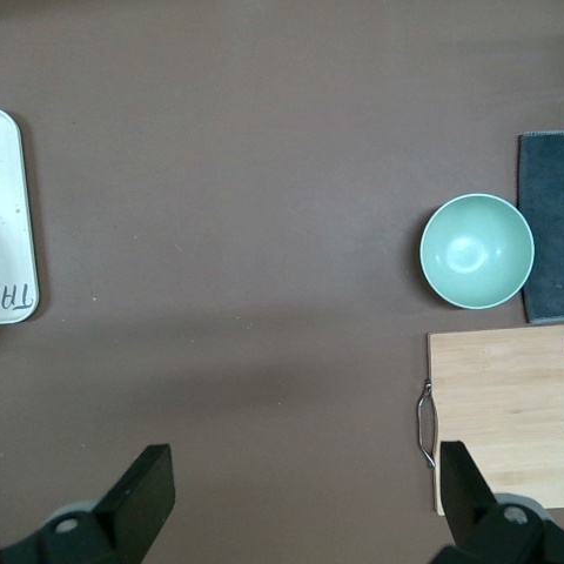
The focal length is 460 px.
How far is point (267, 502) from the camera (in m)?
0.587
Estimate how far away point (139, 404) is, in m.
0.580
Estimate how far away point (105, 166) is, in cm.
56.6
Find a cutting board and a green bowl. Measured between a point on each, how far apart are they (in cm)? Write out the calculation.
Cutting board: at (535, 417), depth ≈ 57.5 cm
Green bowl: at (477, 241), depth ≈ 56.3 cm
Offset across the image ≈ 23.6 cm
Depth offset = 57.5 − 56.3 = 1.2 cm
Distance = √(offset across the image² + depth offset²) = √(23.6² + 1.2²) = 23.6 cm
